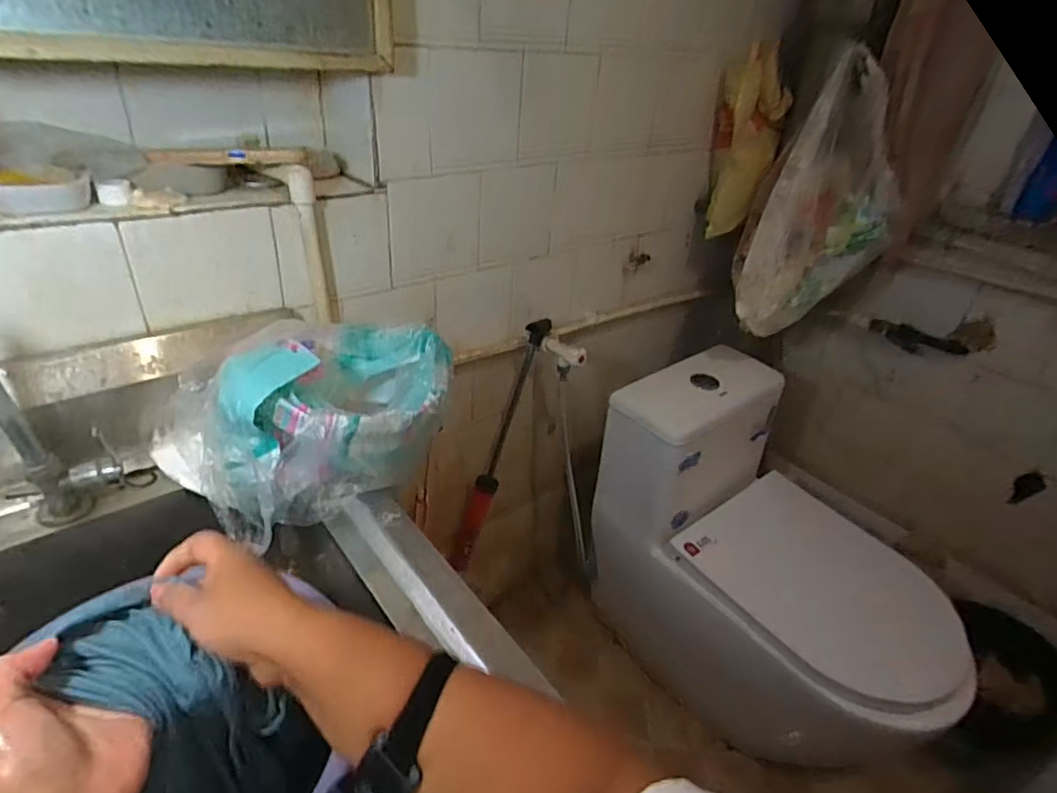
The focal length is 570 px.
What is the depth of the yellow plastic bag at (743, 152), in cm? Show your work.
Opposite edges: (765, 40), (723, 236)
Real size ≈ 39.3 cm
Size in pixels = √((765 - 723)² + (236 - 40)²) = 200 px
Distance from the camera = focal length · real size / size in pixels = 570 · 39.3 / 200 = 112.0 cm
